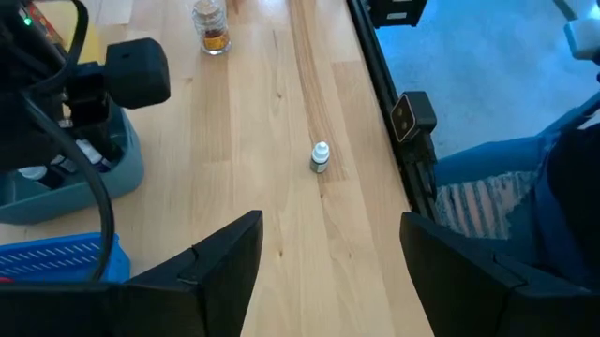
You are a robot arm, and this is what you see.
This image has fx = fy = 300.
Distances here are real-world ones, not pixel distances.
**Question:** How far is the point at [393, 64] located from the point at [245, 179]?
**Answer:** It's about 1442 mm.

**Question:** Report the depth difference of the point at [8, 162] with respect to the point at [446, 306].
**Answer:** Approximately 103 mm.

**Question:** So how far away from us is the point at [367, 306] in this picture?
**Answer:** It's 287 mm away.

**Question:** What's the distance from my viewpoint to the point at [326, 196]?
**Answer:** Roughly 335 mm.

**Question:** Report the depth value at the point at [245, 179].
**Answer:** That's 339 mm.

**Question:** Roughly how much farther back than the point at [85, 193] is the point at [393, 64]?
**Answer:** About 1274 mm.

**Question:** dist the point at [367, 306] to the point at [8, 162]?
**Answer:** Estimated: 293 mm.

